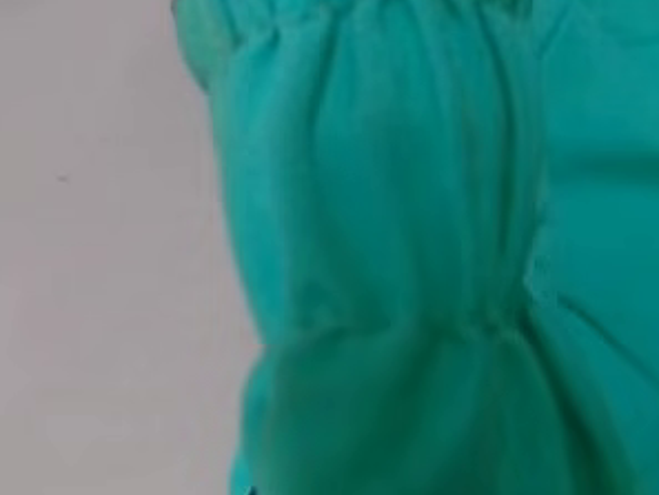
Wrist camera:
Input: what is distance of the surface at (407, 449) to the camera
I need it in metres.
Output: ~0.067 m
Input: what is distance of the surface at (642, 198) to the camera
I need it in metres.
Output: ~0.213 m
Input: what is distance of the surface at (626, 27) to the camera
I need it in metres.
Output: ~0.230 m
